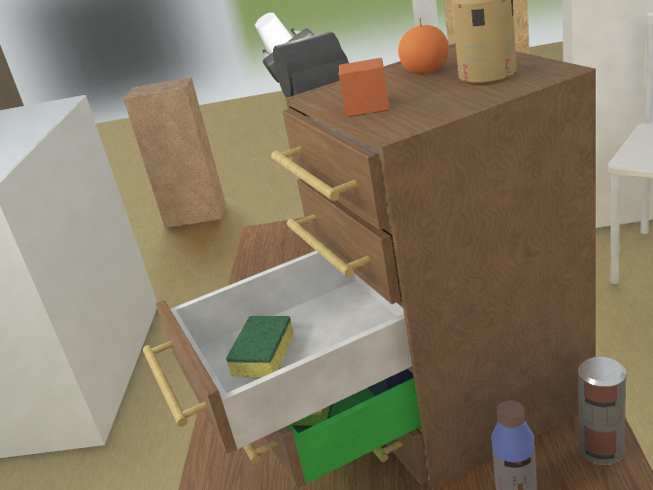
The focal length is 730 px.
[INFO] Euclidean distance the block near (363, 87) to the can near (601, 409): 46.9 centimetres.
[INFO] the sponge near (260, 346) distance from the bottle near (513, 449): 31.2 centimetres.
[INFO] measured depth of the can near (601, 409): 86.2 centimetres.
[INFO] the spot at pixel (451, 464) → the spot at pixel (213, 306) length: 36.0 centimetres.
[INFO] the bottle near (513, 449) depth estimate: 82.2 centimetres.
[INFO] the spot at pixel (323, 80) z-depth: 137.8 centimetres.
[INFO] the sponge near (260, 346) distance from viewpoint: 86.8 centimetres.
